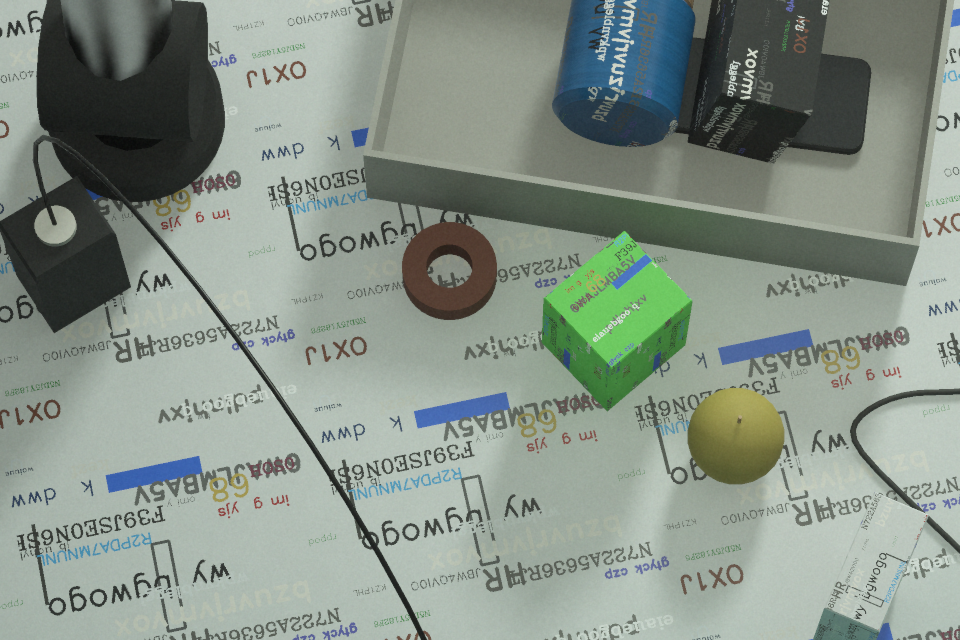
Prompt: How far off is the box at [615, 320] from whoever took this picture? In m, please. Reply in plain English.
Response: The estimated depth of the box at [615, 320] from the camera is 2.16 m.

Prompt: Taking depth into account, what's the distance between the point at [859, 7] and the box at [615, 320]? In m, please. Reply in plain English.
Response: Taking depth into account, the point at [859, 7] and the box at [615, 320] are 0.34 m apart.

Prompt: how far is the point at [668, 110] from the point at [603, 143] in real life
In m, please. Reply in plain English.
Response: The actual distance between the point at [603, 143] and the point at [668, 110] is close to 0.07 m.

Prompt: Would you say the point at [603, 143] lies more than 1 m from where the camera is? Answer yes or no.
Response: Yes.

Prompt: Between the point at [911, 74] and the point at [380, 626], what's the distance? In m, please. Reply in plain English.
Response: The actual distance between the point at [911, 74] and the point at [380, 626] is close to 0.55 m.

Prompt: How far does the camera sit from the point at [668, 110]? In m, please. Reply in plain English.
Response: The z-distance from the camera to the point at [668, 110] is 2.23 m.

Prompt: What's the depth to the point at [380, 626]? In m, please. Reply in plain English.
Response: The point at [380, 626] sits 2.18 m from the camera.

